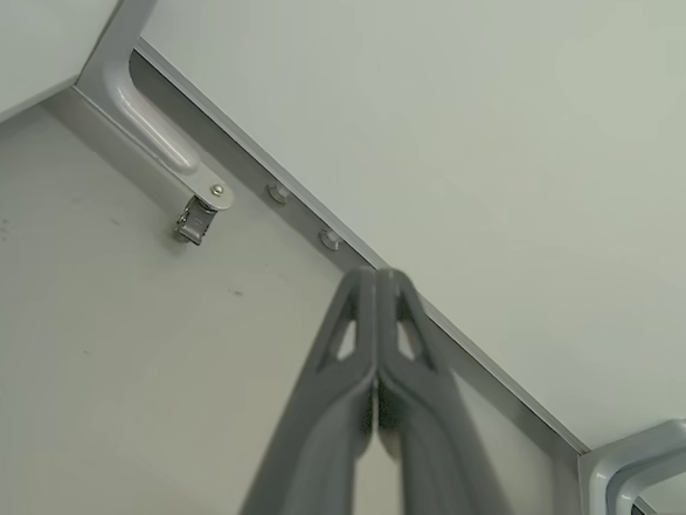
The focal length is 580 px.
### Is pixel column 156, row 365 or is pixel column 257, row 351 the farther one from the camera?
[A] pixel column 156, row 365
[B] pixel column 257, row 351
B

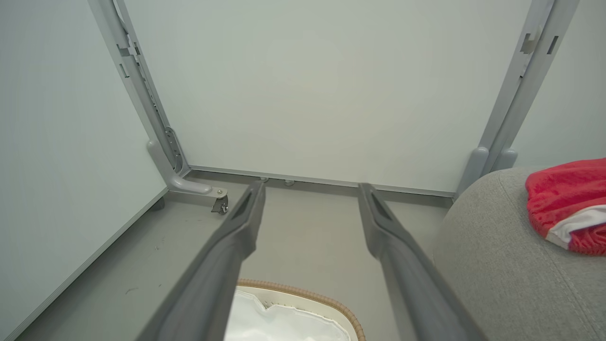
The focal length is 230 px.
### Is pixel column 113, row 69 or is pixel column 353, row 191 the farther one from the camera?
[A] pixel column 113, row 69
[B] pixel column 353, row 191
B

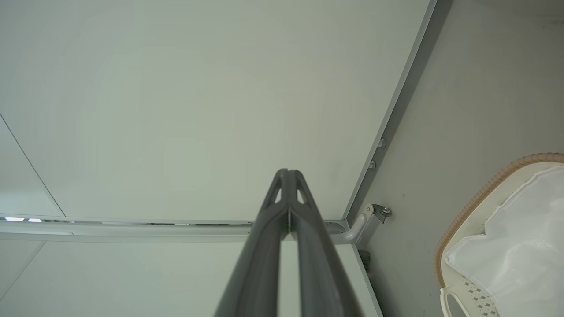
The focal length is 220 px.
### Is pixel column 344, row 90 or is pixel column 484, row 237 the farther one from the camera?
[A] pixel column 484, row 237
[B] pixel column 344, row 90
B

